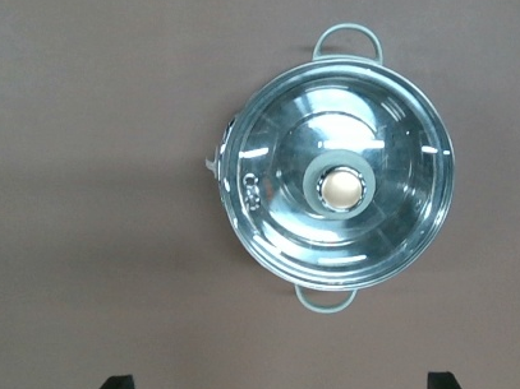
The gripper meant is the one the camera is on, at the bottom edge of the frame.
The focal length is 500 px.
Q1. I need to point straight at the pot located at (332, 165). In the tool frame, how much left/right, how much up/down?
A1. Right 3.1 centimeters, then up 5.9 centimeters

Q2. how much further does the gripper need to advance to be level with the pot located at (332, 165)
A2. About 31.6 centimeters

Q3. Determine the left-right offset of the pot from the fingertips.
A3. Right 3.1 centimeters

